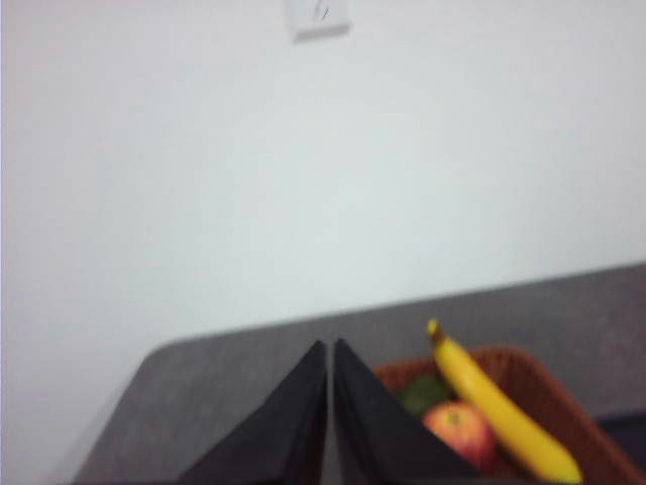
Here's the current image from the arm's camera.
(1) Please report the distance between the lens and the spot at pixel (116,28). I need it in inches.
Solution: About 24.8 inches.
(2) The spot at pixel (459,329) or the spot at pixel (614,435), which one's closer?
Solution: The spot at pixel (614,435).
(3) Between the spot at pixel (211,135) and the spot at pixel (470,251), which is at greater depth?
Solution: The spot at pixel (470,251).
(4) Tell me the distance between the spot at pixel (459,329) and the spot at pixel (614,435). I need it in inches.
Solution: About 10.4 inches.
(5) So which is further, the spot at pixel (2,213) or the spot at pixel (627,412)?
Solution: The spot at pixel (2,213).
